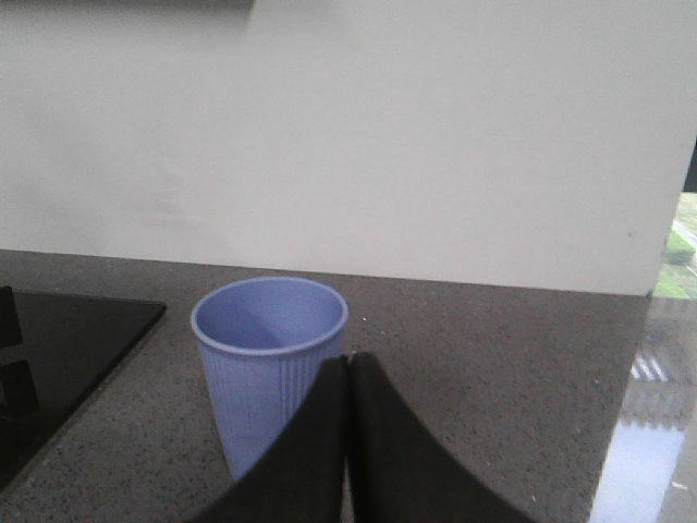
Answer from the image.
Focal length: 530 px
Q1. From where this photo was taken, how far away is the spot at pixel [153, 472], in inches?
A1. ~12.6 in.

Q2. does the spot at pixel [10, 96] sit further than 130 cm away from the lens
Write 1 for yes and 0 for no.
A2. 0

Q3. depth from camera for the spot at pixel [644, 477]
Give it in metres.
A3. ~0.325 m.

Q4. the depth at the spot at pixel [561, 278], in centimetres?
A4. ~54.6 cm.

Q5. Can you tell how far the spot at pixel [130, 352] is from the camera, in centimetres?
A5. ~43.5 cm.

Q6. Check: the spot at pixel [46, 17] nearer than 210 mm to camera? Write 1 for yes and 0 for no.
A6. 0

